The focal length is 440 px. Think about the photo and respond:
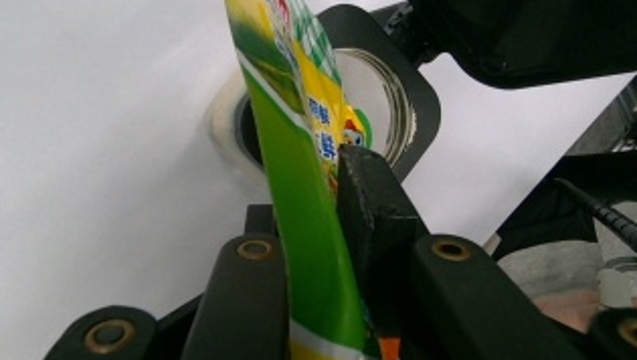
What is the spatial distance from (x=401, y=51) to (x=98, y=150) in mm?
153

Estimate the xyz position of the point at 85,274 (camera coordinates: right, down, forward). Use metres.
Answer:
(-0.121, 0.049, 0.219)

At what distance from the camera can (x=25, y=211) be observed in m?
0.203

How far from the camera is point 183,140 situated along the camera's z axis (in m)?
0.230

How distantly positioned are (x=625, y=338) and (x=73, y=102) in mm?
223

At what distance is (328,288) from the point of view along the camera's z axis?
0.239ft

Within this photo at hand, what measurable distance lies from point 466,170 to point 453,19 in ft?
0.539

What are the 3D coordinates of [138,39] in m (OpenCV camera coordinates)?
(-0.091, -0.071, 0.213)

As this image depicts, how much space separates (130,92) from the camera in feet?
0.706

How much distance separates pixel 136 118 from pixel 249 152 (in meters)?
0.089

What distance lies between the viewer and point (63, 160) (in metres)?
0.207

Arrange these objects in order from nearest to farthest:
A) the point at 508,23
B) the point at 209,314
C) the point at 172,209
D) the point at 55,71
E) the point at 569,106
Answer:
the point at 209,314 < the point at 508,23 < the point at 55,71 < the point at 172,209 < the point at 569,106

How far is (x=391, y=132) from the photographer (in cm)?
19.2

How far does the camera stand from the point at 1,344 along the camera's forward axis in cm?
20.7

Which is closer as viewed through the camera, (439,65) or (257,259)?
(257,259)

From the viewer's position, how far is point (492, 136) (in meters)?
0.318

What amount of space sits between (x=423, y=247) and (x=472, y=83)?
25.2 cm

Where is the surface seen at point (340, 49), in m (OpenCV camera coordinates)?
(0.008, -0.051, 0.173)

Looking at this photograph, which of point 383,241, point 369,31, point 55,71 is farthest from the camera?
point 55,71

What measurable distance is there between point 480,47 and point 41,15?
0.194 meters

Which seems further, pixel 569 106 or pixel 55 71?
pixel 569 106

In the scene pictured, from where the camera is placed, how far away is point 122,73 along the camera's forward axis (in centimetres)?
21.2

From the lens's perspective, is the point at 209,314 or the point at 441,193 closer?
the point at 209,314
